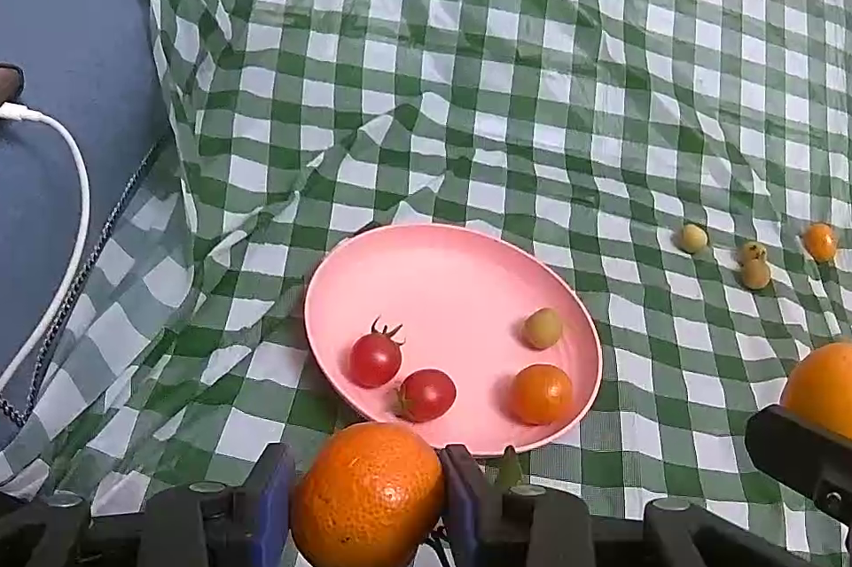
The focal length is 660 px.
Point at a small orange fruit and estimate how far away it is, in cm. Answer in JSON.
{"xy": [370, 497], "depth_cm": 12.1}
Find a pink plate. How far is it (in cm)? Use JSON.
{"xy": [458, 289], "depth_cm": 48.2}
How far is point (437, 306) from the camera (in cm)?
46.7
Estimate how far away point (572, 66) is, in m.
0.65
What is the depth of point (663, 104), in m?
0.63
